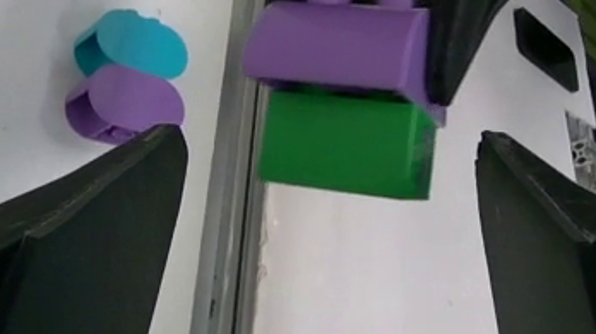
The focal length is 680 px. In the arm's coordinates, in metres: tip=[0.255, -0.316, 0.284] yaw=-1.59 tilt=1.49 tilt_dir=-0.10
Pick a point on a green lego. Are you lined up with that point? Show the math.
Green lego: at (350, 144)
Spot straight below the gripper: (323, 144)
Gap right in the image ≈ -0.007 m, after correcting for the viewing angle (in raw pixels, the point is right of the landing spot)
Gap up in the image ≈ -0.008 m
Image right, in the arm's axes = (cos(yaw), sin(yaw)) = (cos(-1.59), sin(-1.59)) = (-0.019, -1.000)
Image up, in the arm's axes = (-sin(yaw), cos(yaw)) = (1.000, -0.019)
Move = gap right · image right + gap up · image up = -0.007 · (-0.019, -1.000) + (-0.008) · (1.000, -0.019) = (-0.008, 0.007) m
New position = tip + move = (0.255, -0.316) + (-0.008, 0.007) = (0.247, -0.309) m
Length of the move = √((-0.008)² + 0.007²) = 0.011 m
Lined up (within 0.02 m)? 0.011 < 0.02, so yes
